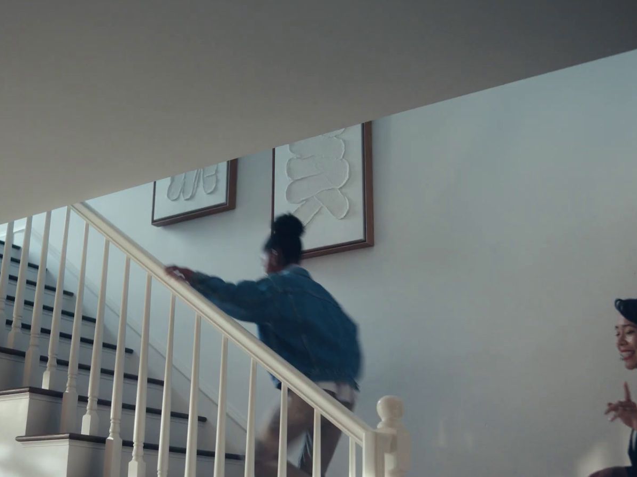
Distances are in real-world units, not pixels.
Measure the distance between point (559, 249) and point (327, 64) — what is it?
148cm

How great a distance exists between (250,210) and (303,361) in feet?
3.29

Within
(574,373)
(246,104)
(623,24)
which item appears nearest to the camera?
(623,24)

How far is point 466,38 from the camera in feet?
6.12

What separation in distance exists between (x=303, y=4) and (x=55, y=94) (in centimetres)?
84

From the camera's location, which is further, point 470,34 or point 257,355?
point 257,355

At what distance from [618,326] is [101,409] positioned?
2129mm

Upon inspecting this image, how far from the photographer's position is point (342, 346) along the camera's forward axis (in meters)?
3.39

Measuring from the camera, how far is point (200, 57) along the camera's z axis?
1971mm

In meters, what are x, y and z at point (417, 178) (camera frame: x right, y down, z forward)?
(0.46, -0.28, 3.46)

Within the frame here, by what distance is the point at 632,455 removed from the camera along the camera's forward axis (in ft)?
8.75

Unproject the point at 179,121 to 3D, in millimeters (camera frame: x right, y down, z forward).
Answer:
(-438, -370, 2333)

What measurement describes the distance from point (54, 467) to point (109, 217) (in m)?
2.38

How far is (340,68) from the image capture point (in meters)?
2.02

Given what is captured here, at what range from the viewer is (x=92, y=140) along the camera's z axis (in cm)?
245

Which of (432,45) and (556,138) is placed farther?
(556,138)

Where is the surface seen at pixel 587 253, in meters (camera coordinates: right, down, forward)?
(1.06, 0.06, 2.96)

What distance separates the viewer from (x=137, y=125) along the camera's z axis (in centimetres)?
235

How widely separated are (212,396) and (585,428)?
195cm

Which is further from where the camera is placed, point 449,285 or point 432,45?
point 449,285

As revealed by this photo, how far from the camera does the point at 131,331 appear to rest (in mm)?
4467

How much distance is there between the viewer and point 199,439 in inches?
155

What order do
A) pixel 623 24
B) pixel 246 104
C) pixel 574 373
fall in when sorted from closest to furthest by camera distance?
pixel 623 24, pixel 246 104, pixel 574 373
